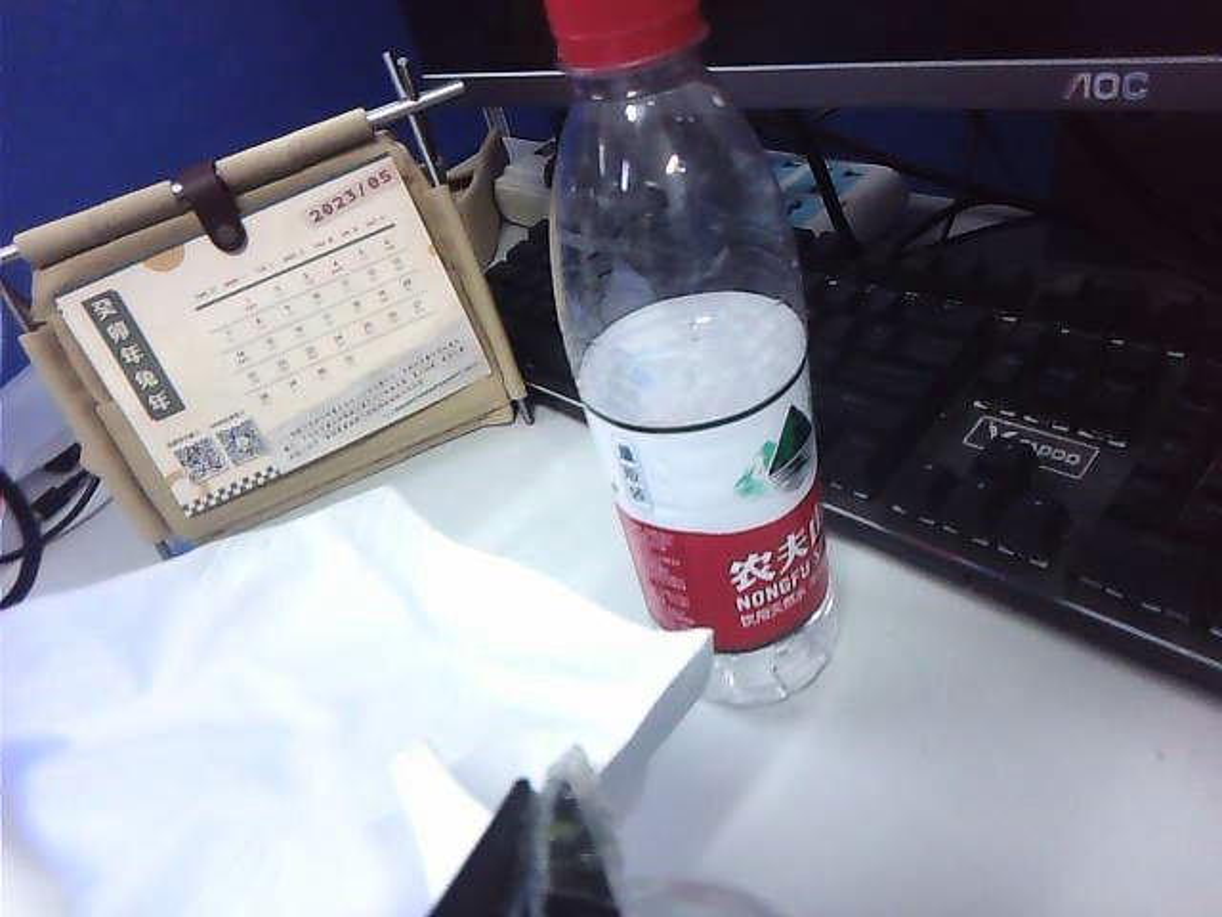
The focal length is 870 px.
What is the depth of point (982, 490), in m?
0.29
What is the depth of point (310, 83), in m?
0.62
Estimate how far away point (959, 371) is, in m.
0.33
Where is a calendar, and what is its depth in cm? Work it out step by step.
Pixel: (270, 344)
Edges: (65, 406), (468, 253)
Size in pixels = sqrt((468 - 65)^2 + (406 - 253)^2) = 431 px
True size ≈ 19.7 cm
Distance from the camera = focal length * true size / size in pixels = 870 * 19.7 / 431 = 39.8 cm
